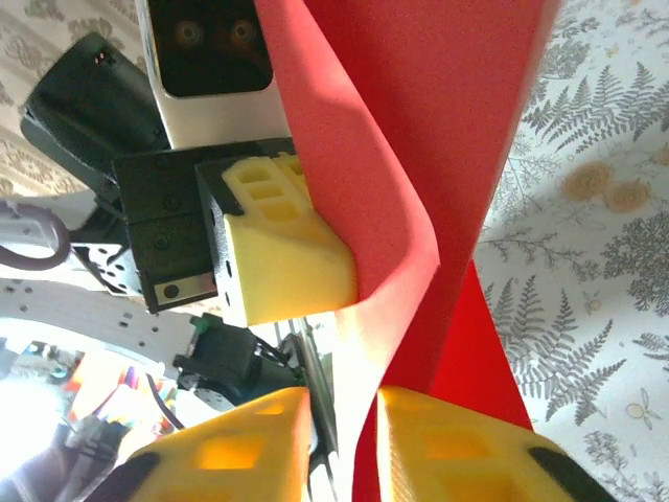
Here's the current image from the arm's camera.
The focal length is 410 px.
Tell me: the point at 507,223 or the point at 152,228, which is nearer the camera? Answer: the point at 152,228
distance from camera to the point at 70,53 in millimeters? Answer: Around 186 millimetres.
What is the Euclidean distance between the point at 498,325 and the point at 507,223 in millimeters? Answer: Close to 106 millimetres.
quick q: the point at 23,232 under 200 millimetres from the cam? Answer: no
